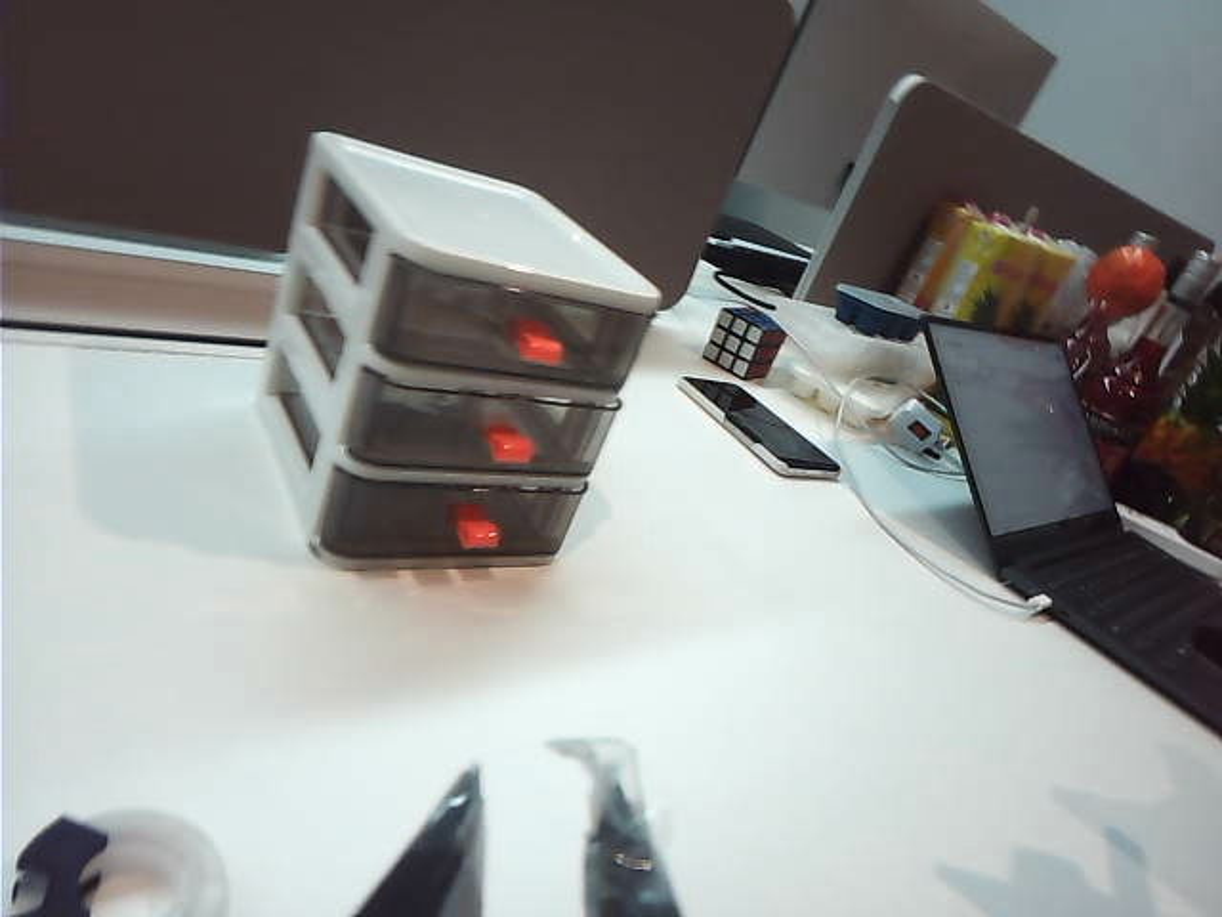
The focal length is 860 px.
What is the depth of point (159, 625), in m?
0.339
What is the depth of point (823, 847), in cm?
36.4
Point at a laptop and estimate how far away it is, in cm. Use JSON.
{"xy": [1041, 449], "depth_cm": 80.5}
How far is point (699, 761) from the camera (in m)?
0.382
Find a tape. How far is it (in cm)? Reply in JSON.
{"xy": [115, 870], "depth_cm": 24.8}
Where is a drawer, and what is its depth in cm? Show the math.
Position in the image: (461, 356)
Opposite edges: (500, 371), (519, 289)
Size in the image = √((519 - 500)² + (371 - 289)²) = 84 px
True size ≈ 3.9 cm
Distance from the camera = focal length × true size / size in the image = 860 × 3.9 / 84 = 39.9 cm
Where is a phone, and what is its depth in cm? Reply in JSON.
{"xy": [762, 426], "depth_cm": 78.6}
